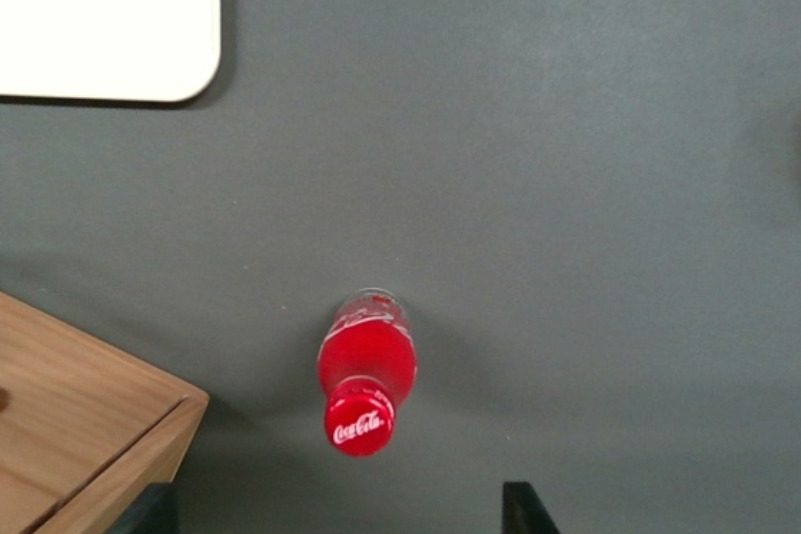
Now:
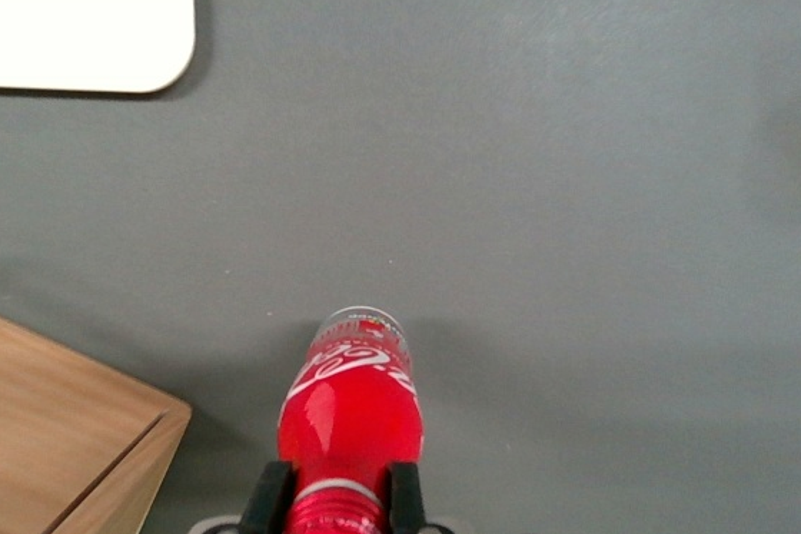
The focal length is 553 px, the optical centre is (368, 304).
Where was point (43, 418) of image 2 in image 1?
[76, 394]
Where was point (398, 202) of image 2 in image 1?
[405, 203]
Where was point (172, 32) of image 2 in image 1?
[200, 47]
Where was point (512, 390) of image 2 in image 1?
[512, 382]
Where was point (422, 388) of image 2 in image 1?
[427, 380]
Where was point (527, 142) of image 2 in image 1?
[524, 148]
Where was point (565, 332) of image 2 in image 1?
[563, 327]
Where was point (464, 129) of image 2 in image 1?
[466, 136]
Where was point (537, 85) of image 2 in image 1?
[533, 96]
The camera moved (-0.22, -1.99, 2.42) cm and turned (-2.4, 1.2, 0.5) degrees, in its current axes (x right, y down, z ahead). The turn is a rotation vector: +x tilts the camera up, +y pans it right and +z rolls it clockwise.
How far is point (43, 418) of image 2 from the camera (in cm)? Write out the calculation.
Match in image 1: (76, 394)
Lens distortion: small
Corrected for the turn = (76, 394) rotated by (2.4, -1.2, -0.5) degrees = (64, 374)
Shift in y = 374 − 418 = -44 px
Pixels from centre = 374 − 304 = 70 px
Depth = (focal length × move down − pixels from centre × move ahead) ÷ shift = (553 × (-1.99) − 70 × 2.42) ÷ (-44) = (-1100.47 − 169.4) ÷ (-44) = -1269.87 ÷ (-44) = 28.9 cm
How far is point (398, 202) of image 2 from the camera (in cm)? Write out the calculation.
Match in image 1: (405, 203)
Lens distortion: small
Corrected for the turn = (405, 203) rotated by (2.4, -1.2, -0.5) degrees = (393, 179)
Shift in y = 179 − 202 = -23 px
Pixels from centre = 179 − 304 = -125 px
Depth = (focal length × move down − pixels from centre × move ahead) ÷ shift = (553 × (-1.99) − (-125) × 2.42) ÷ (-23) = (-1100.47 − (-302.5)) ÷ (-23) = -797.97 ÷ (-23) = 34.7 cm
